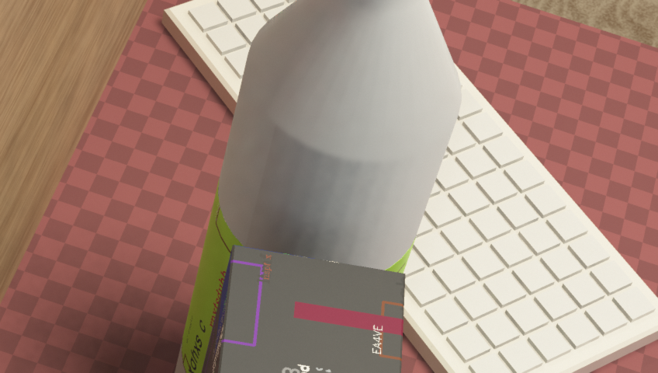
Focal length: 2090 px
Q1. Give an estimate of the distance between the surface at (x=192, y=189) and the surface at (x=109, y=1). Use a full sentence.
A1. The surface at (x=192, y=189) and the surface at (x=109, y=1) sit about 0.111 m from each other.

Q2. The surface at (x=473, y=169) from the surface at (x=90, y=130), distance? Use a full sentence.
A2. The distance from the surface at (x=473, y=169) to the surface at (x=90, y=130) is 0.205 m.

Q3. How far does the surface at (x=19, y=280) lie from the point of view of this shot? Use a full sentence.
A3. Seen from the camera, the surface at (x=19, y=280) lies at a depth of 1.031 m.

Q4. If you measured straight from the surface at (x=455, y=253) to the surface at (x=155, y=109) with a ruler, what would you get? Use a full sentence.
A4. A string stretched from the surface at (x=455, y=253) to the surface at (x=155, y=109) would measure 0.181 m.

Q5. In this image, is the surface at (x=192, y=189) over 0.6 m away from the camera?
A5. yes

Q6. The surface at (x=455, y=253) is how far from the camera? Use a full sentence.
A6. The surface at (x=455, y=253) lies at roughly 1.077 m from the camera.

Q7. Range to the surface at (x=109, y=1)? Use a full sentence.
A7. The estimated depth of the surface at (x=109, y=1) from the camera is 1.048 m.

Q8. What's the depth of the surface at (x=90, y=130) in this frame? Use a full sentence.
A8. The photo places the surface at (x=90, y=130) at a depth of 1.103 m.

